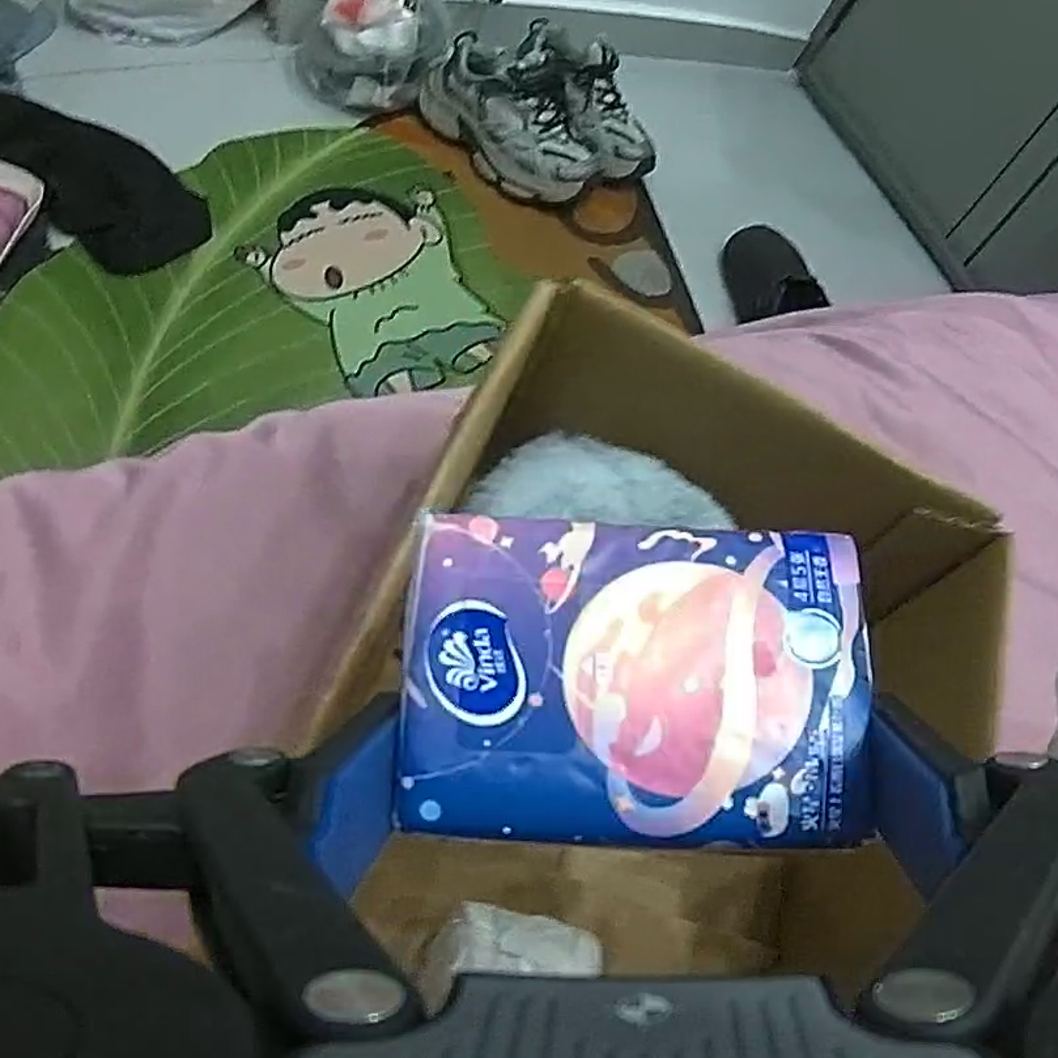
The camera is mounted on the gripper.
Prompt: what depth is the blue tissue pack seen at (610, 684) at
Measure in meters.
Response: Roughly 0.126 m from the viewpoint.

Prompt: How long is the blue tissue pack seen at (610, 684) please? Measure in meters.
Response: That's around 0.063 m.

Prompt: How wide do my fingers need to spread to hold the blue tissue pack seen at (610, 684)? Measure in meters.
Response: Best guess: 0.043 m.

